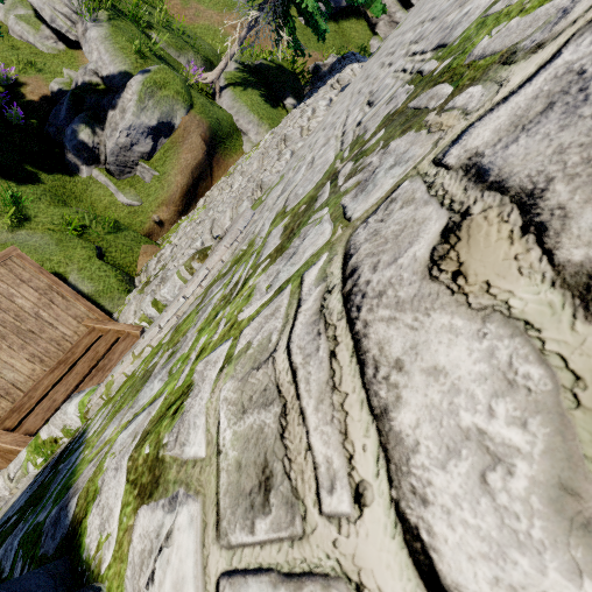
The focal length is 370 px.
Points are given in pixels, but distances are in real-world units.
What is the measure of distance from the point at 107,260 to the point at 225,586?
9531mm

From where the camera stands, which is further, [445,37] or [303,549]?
[445,37]

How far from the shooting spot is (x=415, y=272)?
0.67m

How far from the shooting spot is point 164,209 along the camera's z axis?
10.7 meters

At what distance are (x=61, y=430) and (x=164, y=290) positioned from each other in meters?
3.30

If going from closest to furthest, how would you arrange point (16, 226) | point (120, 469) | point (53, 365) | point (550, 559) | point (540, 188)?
point (550, 559) < point (540, 188) < point (120, 469) < point (53, 365) < point (16, 226)

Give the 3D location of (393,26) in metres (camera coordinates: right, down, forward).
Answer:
(5.75, -16.15, 22.56)

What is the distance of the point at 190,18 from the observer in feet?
54.3

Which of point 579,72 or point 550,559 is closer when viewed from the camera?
point 550,559

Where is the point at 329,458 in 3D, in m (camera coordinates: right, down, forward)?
(0.06, 0.28, 0.65)

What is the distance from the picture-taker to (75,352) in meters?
6.22

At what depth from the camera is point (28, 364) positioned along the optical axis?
18.7ft

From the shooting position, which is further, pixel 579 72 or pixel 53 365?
pixel 53 365

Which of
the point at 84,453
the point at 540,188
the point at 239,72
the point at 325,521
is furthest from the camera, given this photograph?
the point at 239,72

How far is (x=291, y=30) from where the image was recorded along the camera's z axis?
12.4 meters

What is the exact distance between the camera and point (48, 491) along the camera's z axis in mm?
2172

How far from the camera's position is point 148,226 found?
10431 millimetres

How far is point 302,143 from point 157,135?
14.8 ft

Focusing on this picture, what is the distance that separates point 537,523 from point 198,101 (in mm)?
12539

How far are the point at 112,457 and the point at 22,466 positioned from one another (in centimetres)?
337

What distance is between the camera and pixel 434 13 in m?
4.34

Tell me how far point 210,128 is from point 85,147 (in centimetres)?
348

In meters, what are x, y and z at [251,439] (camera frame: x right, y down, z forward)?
(-0.10, 0.32, 0.82)
